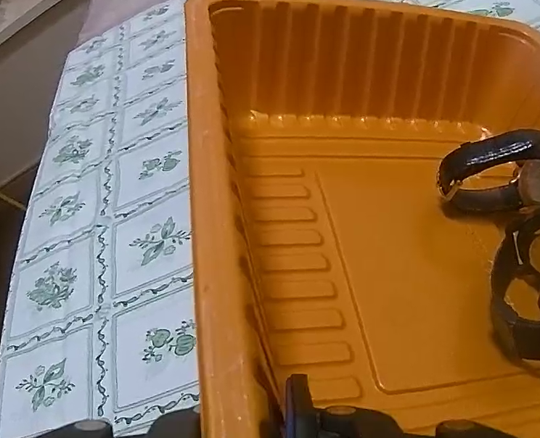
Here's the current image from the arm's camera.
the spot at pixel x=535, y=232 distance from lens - 8.1 inches
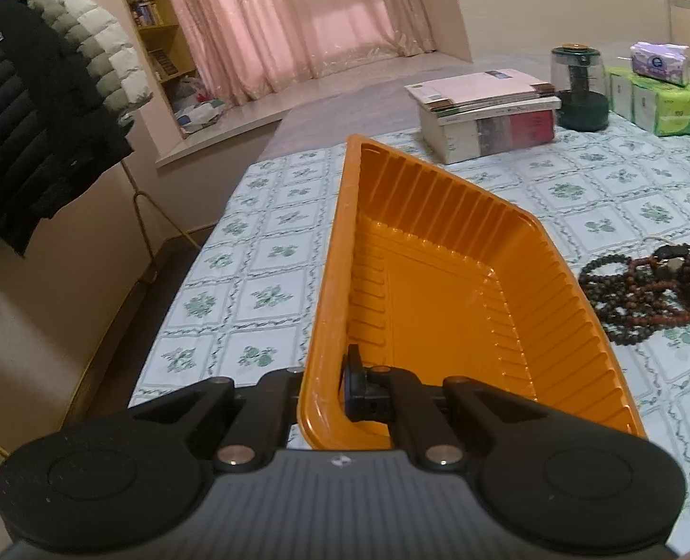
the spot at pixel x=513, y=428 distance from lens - 2.6 inches
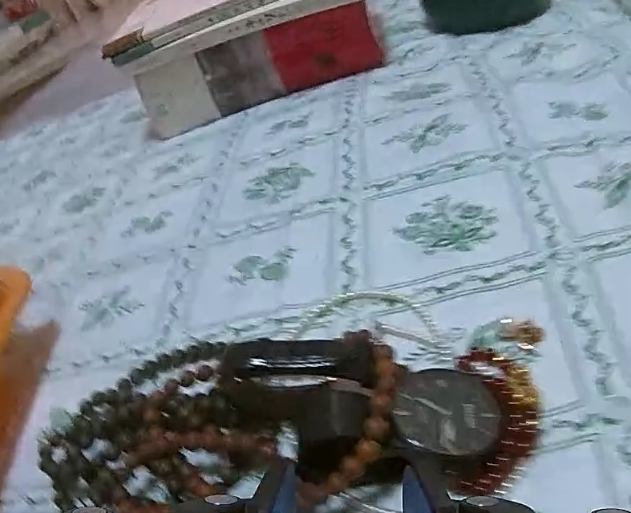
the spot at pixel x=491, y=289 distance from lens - 10.0 inches
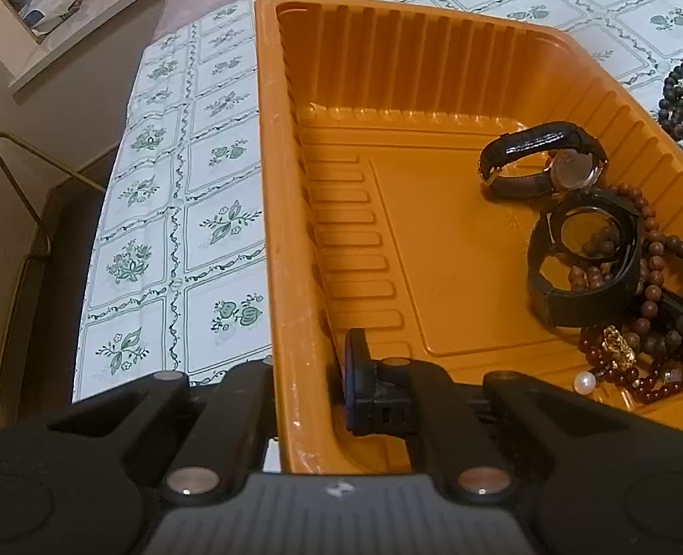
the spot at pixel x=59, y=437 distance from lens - 2.6 inches
